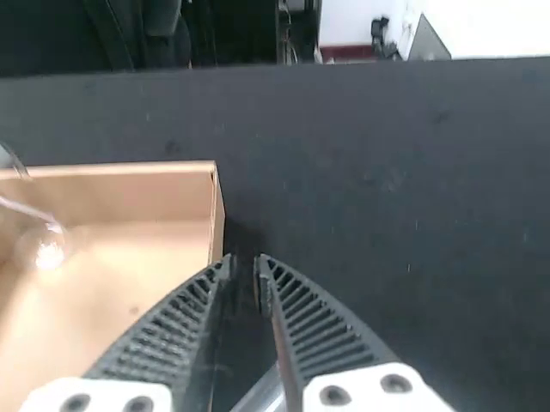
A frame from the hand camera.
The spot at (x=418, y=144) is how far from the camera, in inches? Approx. 11.8 inches.
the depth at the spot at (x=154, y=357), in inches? Approx. 3.5 inches.
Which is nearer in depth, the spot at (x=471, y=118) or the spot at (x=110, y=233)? The spot at (x=110, y=233).
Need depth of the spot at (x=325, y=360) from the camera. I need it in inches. Approx. 3.5 inches.
